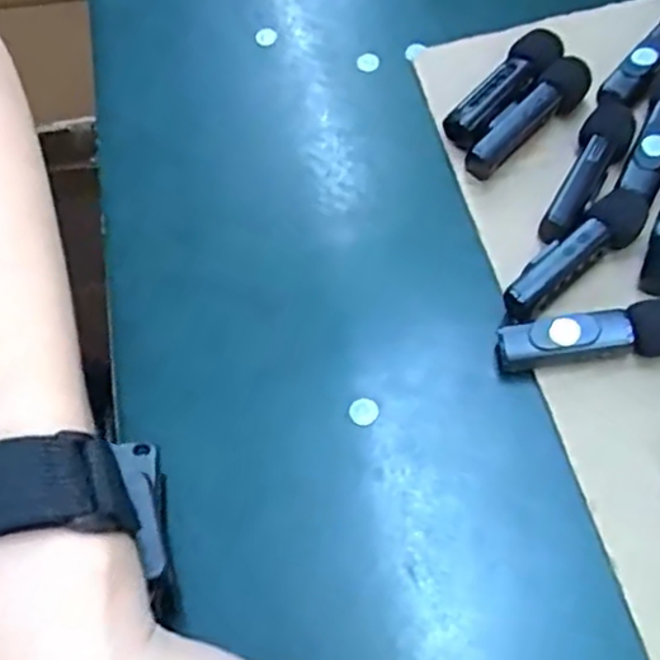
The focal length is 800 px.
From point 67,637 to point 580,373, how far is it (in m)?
0.185

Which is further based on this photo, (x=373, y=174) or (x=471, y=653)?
(x=373, y=174)

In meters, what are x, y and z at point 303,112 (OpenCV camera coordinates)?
(-0.012, -0.100, 0.373)

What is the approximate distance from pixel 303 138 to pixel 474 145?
85mm

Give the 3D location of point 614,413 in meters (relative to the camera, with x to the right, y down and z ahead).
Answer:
(0.099, 0.029, 0.273)

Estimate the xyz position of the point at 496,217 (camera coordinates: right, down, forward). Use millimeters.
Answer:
(66, -44, 315)

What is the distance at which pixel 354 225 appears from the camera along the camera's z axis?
333 millimetres

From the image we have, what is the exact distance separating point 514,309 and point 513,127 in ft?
0.266

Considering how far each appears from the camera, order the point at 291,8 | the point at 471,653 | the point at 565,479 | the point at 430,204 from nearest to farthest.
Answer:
1. the point at 471,653
2. the point at 565,479
3. the point at 430,204
4. the point at 291,8

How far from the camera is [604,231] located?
0.290 meters

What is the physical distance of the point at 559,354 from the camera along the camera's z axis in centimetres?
27.5

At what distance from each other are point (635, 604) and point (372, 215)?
177 mm

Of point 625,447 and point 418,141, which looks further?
point 418,141

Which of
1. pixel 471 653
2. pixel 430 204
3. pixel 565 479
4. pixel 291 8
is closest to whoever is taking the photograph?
pixel 471 653

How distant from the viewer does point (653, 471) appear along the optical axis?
0.860ft

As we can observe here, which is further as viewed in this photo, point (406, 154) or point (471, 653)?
point (406, 154)

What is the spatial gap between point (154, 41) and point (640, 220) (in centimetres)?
26.2

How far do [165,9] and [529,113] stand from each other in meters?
0.215

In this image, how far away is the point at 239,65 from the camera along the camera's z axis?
402 mm

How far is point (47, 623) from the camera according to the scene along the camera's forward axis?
181 mm

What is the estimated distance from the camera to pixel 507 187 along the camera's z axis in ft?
1.056

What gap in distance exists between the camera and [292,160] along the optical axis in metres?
0.363

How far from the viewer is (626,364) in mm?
280
